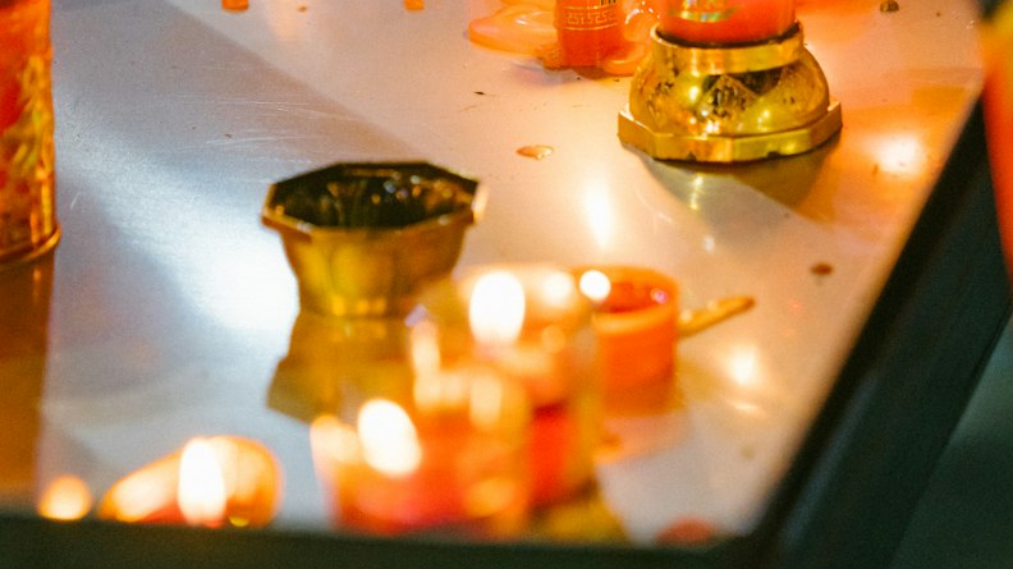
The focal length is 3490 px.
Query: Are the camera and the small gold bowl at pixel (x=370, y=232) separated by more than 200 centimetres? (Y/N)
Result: N
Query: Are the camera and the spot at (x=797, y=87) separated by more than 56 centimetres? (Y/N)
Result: Y
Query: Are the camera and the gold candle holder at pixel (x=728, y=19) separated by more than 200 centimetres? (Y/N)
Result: N
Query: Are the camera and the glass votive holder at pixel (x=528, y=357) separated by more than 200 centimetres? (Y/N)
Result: N
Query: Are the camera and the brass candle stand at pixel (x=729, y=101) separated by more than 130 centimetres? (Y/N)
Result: N
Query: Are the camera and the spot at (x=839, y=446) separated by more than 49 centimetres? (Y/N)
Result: Y
